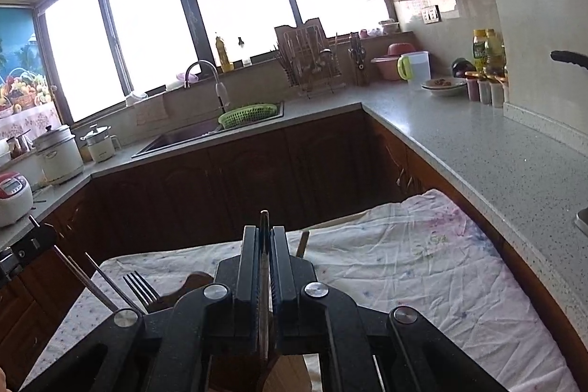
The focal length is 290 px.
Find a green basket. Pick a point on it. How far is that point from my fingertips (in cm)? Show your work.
Where the fingertips would meet: pixel (262, 237), depth ≈ 12.9 cm
Green basket: pixel (255, 113), depth ≈ 128.8 cm
Forward = object depth - fingertip depth = 128.8 - 12.9 = 115.9 cm
Right of the fingertips ≈ -2.2 cm
Down from the fingertips ≈ -23.5 cm
Distance = √(forward² + right² + down²) = √(115.9² + (-2.2)² + (-23.5)²) = 118.3 cm
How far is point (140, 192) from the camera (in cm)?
129.8
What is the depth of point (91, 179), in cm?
128.3
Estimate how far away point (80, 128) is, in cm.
182.0
